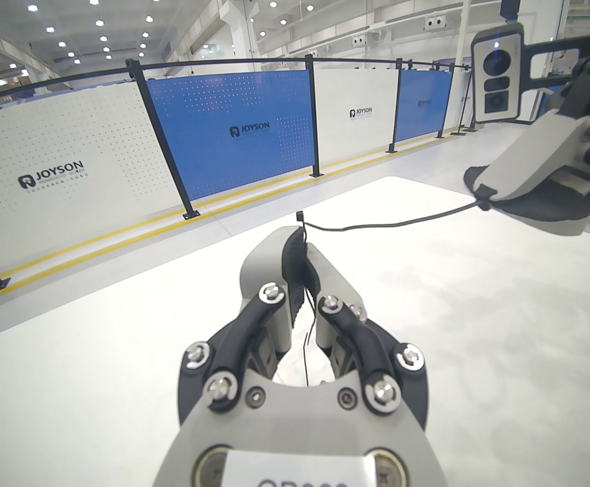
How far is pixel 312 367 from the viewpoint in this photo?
0.777 ft

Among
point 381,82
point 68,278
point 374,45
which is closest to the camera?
point 68,278

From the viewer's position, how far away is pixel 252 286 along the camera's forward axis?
4.07 inches

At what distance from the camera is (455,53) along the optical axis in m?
3.855

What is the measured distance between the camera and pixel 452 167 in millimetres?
2396

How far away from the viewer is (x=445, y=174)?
2252 millimetres

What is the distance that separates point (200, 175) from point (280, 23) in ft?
15.880

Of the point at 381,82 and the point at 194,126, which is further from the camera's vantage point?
the point at 381,82

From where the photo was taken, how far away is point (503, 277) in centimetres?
30.6

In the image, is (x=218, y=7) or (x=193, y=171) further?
(x=218, y=7)

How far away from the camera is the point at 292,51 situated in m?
4.687

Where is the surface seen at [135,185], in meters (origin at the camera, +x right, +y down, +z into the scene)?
(-1.246, -0.438, 1.611)

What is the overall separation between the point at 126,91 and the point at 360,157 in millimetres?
2467

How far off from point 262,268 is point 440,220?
46.6cm

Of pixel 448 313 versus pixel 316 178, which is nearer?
pixel 448 313

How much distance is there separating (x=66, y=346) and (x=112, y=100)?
173.1 centimetres

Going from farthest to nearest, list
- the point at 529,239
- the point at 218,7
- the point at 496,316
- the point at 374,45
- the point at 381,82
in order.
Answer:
the point at 374,45 → the point at 218,7 → the point at 381,82 → the point at 529,239 → the point at 496,316

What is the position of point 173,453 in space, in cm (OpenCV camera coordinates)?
(-3.0, 5.0, 4.9)

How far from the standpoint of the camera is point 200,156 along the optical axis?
1802mm

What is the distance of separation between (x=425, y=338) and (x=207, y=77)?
210.2cm

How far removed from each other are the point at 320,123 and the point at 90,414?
259.8cm

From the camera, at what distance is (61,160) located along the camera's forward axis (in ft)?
4.229

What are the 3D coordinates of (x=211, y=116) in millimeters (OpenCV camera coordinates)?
(-713, -1014, 1727)
